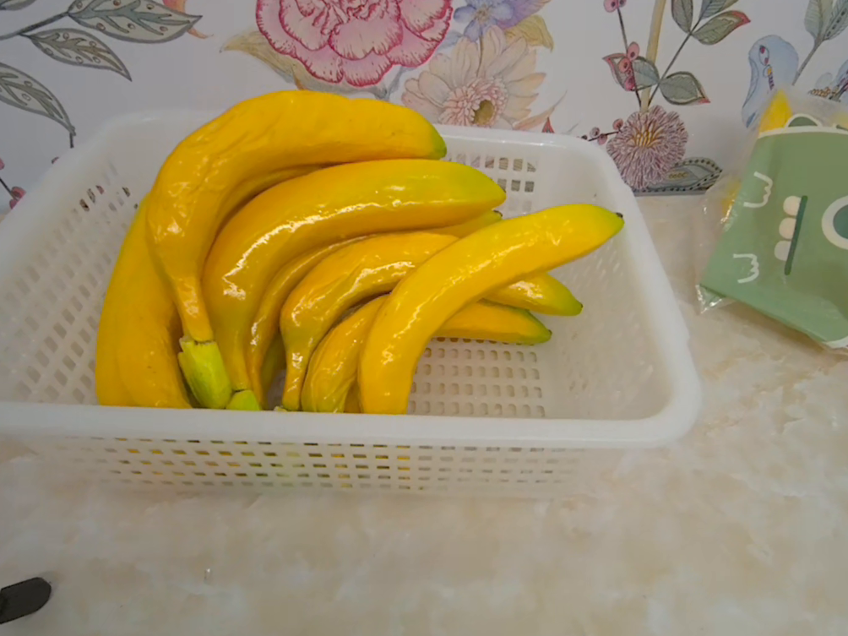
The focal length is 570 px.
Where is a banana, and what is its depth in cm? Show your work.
Location: (524, 245)
Edges: (358, 383), (569, 205)
Span in pixels = sqrt((569 - 358)**2 + (383 - 205)**2) = 276 px
True span ~ 15.1 cm
Distance = focal length * true span / span in pixels = 570 * 15.1 / 276 = 31.2 cm
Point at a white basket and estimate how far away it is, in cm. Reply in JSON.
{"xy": [480, 399], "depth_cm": 38.0}
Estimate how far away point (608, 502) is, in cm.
34.1
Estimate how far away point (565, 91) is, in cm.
52.8
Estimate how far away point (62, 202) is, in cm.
32.1
